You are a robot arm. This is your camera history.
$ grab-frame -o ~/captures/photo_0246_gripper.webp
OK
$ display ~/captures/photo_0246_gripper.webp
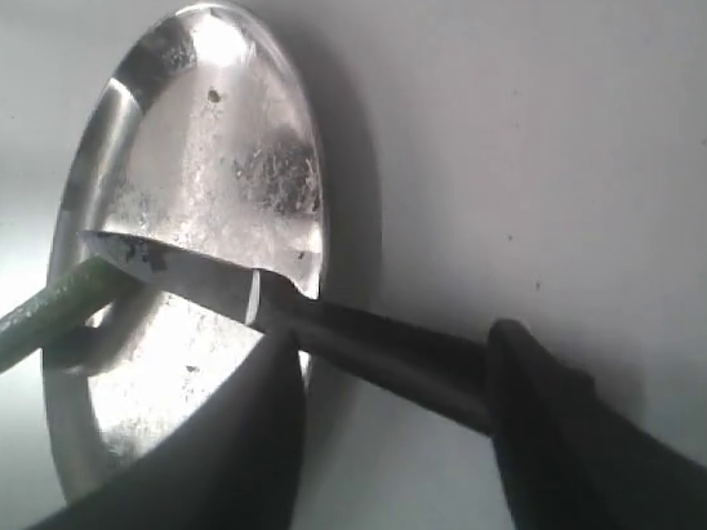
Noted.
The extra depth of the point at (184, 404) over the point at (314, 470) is 5.7 centimeters.
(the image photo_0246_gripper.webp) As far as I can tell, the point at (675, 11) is 15.1 centimeters from the camera.
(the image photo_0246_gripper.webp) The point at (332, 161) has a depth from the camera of 23.6 centimeters.
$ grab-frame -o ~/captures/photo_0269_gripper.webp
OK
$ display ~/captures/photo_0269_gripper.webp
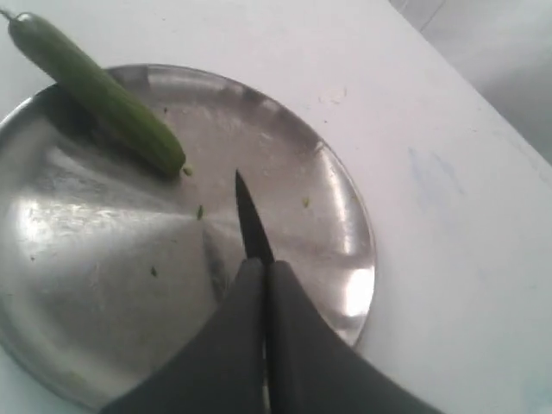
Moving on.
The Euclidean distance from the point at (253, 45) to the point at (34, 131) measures 25.4 centimeters.
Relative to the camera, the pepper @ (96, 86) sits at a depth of 27.4 centimeters.
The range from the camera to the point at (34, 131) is 27.5 centimeters.
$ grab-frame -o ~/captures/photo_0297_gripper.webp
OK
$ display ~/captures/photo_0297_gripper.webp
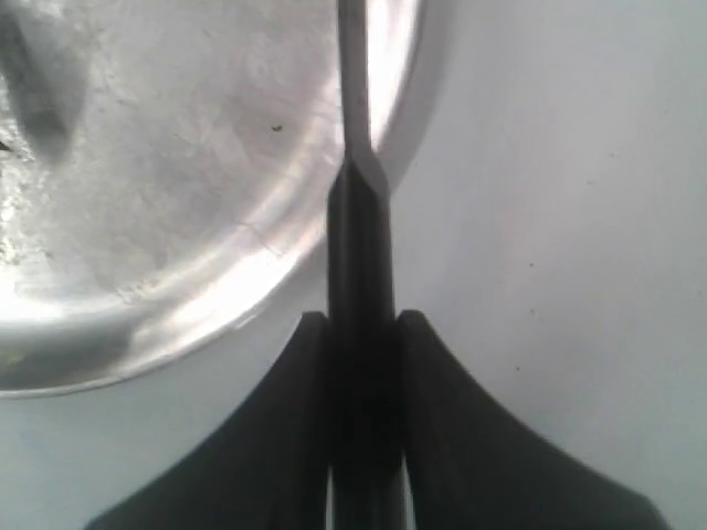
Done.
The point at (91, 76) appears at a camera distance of 17.3 centimeters.
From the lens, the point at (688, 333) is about 17.7 centimeters away.
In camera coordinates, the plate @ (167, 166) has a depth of 17.5 centimeters.
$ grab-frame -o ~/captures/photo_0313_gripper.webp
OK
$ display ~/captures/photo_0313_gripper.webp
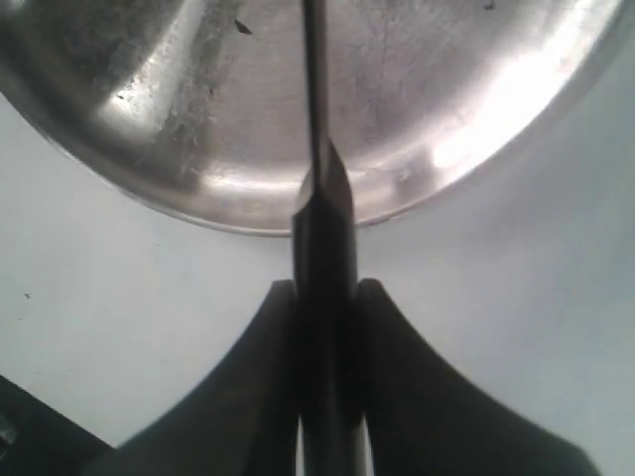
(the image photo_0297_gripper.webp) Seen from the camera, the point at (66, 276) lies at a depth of 17.9 centimeters.
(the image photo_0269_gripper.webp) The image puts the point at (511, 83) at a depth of 61.1 centimeters.
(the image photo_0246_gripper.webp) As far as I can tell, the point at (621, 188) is 15.6 centimeters from the camera.
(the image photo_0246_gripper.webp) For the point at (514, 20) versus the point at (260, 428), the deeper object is the point at (514, 20).
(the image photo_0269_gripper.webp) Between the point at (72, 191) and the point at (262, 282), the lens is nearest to the point at (262, 282).
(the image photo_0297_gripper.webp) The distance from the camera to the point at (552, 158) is 17.4 centimeters.
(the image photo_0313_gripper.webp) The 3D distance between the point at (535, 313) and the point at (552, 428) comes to 5.5 centimeters.
